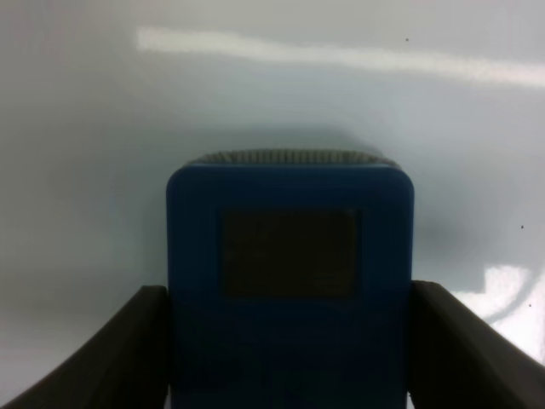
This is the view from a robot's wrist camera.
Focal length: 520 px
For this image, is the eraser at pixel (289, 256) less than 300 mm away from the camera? yes
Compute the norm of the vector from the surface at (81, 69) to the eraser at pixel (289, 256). 73 mm
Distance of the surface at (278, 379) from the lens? 117 mm
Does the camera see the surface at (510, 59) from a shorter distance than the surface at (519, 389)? no
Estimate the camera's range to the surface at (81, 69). 134 mm
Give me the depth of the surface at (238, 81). 136 mm
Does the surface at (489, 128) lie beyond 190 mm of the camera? no
